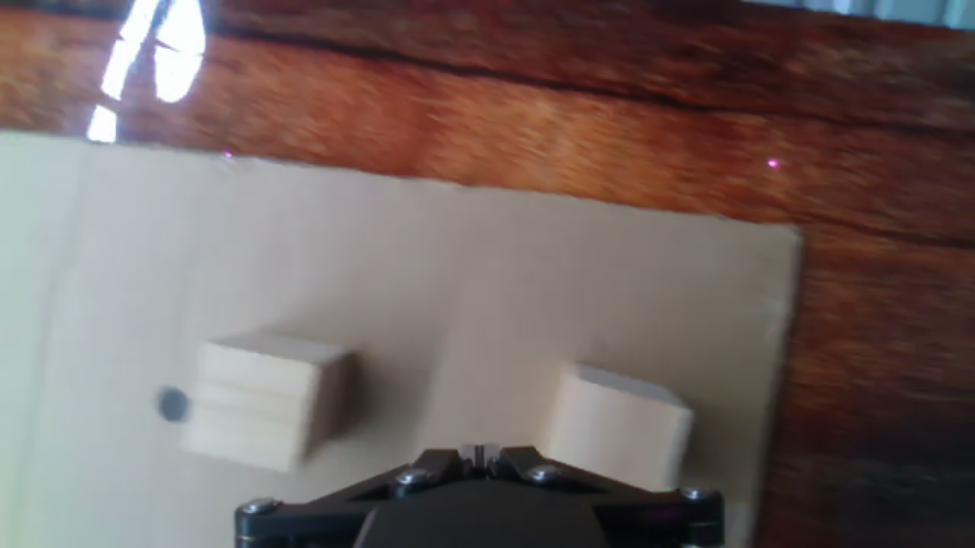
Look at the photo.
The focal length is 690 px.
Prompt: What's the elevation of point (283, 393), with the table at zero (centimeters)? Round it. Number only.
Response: 7

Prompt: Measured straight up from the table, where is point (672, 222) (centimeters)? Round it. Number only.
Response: 0

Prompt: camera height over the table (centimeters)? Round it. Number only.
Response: 41

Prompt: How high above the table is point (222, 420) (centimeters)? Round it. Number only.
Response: 7

